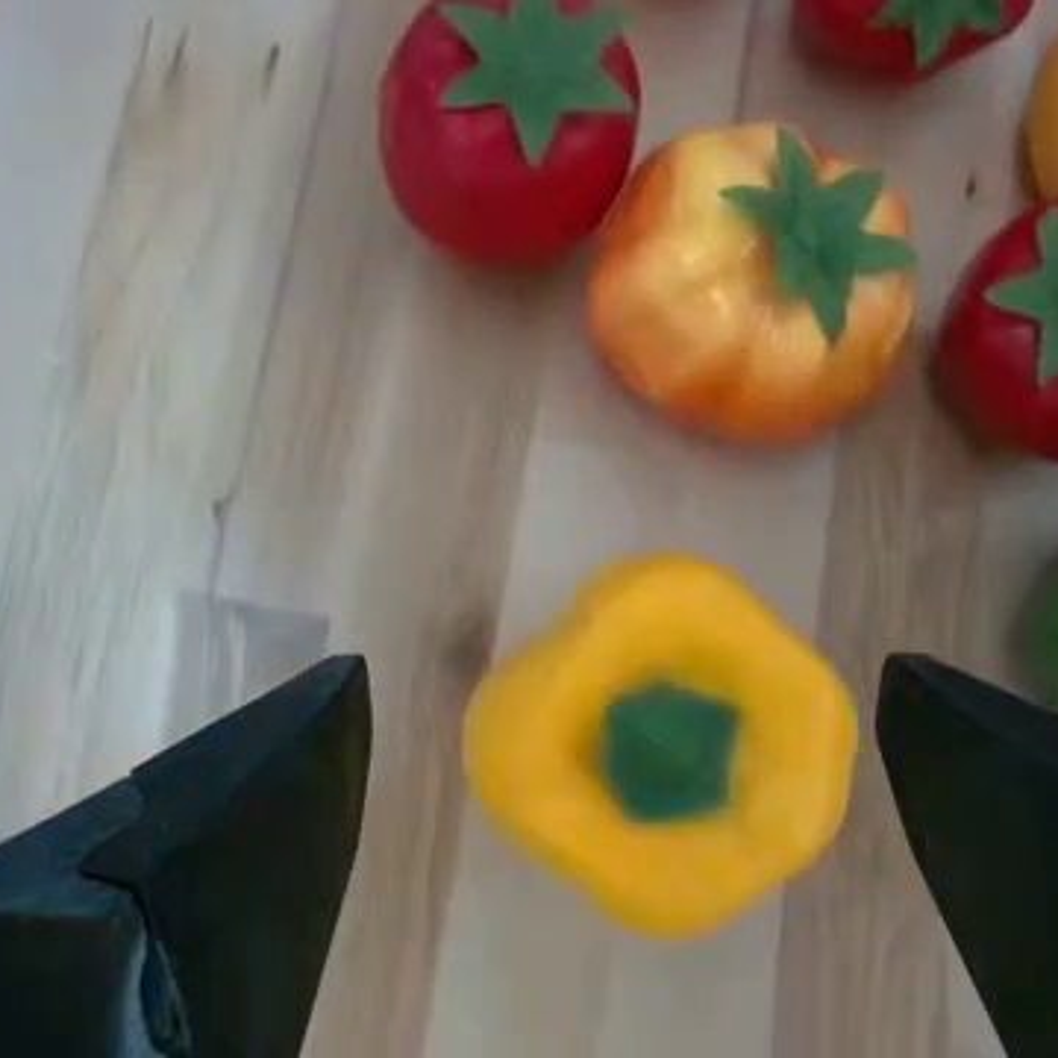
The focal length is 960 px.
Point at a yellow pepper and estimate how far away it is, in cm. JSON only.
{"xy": [662, 724], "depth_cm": 18.0}
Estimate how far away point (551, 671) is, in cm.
18.8
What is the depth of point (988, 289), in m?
0.228
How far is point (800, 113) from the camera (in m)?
0.292
